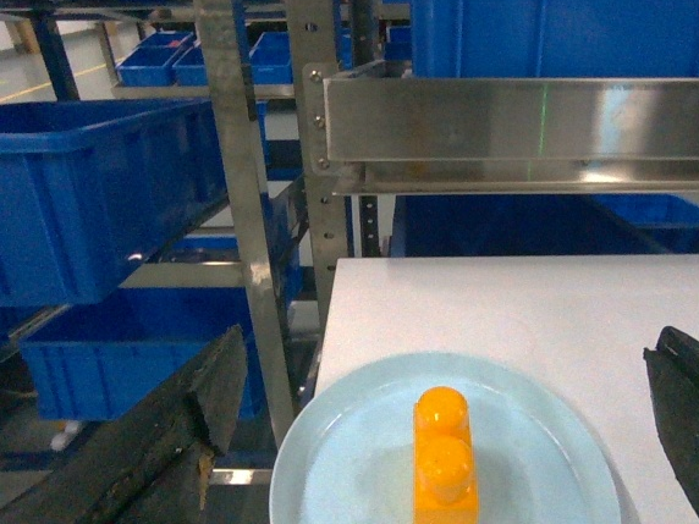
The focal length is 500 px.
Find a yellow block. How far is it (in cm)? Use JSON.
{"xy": [446, 475], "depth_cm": 22.6}
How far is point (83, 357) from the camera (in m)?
0.88
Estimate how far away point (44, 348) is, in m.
0.88
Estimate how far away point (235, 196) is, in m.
0.57
